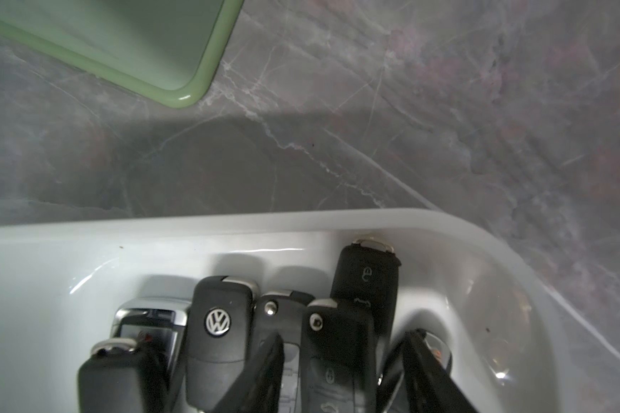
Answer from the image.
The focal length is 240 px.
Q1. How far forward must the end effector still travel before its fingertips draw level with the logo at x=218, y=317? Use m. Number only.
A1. 0.024

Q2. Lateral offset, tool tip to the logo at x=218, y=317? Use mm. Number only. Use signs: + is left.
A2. 60

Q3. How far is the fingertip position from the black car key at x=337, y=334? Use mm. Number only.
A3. 14

